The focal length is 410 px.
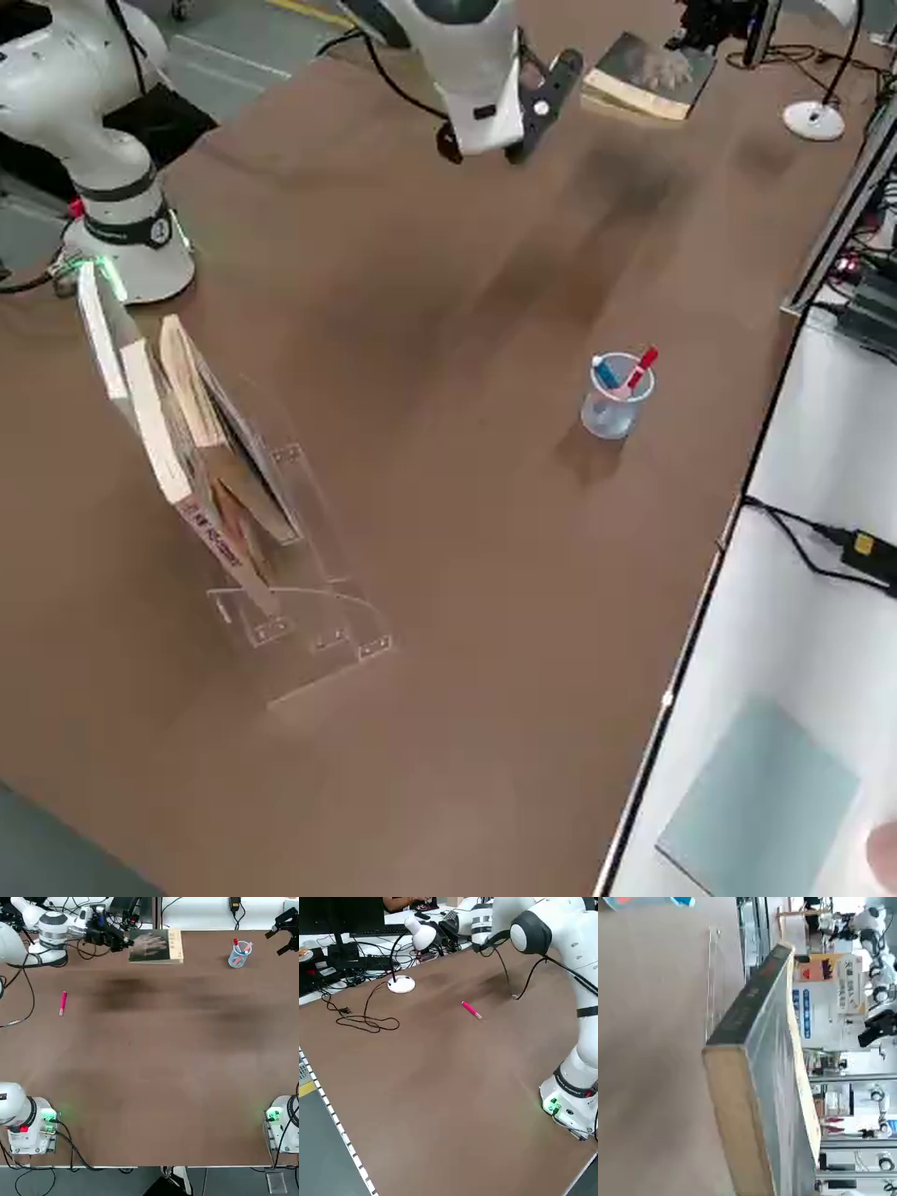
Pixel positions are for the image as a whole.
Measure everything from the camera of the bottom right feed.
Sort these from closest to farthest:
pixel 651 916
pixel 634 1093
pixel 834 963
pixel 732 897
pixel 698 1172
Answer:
pixel 634 1093 → pixel 651 916 → pixel 698 1172 → pixel 834 963 → pixel 732 897

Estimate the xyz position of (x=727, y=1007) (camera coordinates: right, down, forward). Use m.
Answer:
(-0.055, -0.110, 1.215)

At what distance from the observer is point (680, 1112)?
834 mm

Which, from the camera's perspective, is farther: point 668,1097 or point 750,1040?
point 668,1097

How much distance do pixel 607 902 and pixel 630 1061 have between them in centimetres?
22.9

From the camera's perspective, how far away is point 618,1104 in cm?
61.7

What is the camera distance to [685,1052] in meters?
0.89

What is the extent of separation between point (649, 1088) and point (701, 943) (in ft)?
1.45

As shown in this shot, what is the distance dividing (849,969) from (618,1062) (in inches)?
28.72

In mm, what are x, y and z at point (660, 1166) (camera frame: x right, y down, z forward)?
(-155, 216, 738)

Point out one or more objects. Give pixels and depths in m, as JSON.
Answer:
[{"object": "book", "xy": [761, 1081], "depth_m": 0.115}]

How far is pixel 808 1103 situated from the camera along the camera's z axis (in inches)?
8.55

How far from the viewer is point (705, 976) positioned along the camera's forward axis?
103.8 cm

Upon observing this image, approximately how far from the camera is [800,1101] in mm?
191

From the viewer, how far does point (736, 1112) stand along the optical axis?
10.8 centimetres

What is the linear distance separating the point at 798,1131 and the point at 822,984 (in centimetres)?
97.0

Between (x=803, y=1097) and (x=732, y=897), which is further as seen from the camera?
(x=732, y=897)

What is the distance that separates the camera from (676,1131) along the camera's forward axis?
81.6cm
